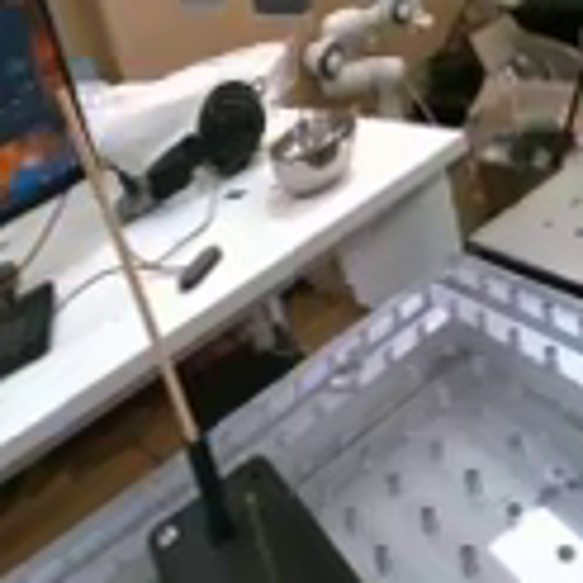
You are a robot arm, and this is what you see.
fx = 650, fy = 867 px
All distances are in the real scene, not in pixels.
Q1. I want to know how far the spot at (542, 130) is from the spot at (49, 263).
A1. 1664 mm

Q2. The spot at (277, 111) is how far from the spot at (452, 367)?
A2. 855 mm

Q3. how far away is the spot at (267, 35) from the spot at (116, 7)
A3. 629 mm

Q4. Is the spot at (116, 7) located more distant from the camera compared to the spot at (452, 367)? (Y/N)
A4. Y

